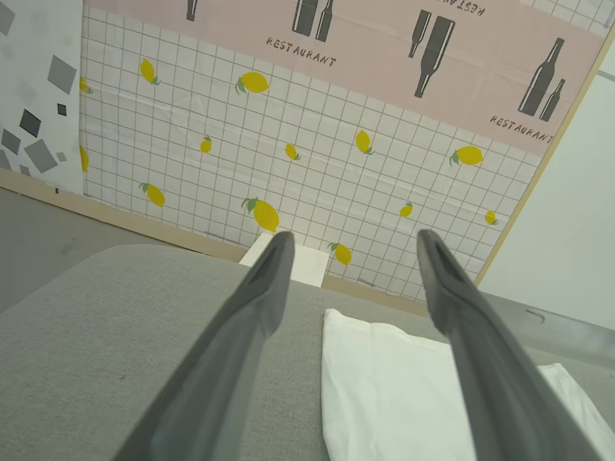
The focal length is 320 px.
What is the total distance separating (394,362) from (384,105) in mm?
641

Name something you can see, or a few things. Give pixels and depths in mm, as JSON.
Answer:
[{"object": "lemon-patterned wall", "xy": [319, 159], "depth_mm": 862}]

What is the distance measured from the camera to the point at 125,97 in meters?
0.88

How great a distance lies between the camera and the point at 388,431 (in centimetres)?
27.9

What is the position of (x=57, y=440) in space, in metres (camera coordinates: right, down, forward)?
(-0.180, 0.152, 0.239)

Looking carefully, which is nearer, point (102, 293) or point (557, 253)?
point (102, 293)

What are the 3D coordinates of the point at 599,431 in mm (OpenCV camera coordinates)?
(340, 238, 321)

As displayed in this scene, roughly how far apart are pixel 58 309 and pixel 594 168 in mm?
1299

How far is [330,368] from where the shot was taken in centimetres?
32.9

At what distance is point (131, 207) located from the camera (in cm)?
103.6

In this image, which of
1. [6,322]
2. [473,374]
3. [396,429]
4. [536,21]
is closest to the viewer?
[473,374]

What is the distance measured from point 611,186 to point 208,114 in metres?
1.26

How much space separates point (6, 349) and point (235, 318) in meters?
0.34

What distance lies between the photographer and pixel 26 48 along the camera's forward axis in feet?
2.87

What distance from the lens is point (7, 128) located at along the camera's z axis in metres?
1.00

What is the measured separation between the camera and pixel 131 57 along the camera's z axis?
2.739 ft

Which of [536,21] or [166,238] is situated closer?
[536,21]

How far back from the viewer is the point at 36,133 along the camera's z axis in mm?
985
